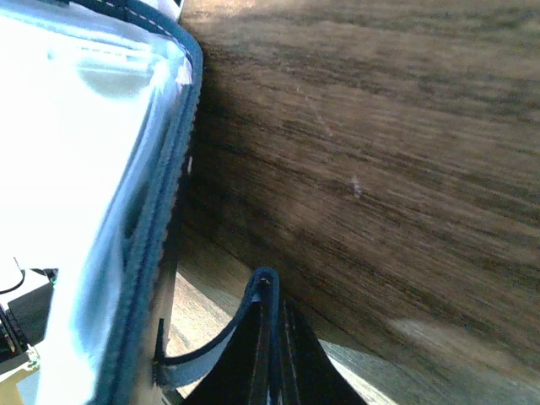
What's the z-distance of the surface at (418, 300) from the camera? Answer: about 6.3 cm
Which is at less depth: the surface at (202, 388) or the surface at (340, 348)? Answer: the surface at (202, 388)
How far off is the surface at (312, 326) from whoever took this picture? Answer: about 9.1 cm
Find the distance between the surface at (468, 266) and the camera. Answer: about 5.4 cm
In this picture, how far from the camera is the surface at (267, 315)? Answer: about 8.2 cm
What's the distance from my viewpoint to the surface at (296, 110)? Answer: about 6.6 cm
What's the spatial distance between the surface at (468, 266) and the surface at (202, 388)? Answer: about 4.8 cm
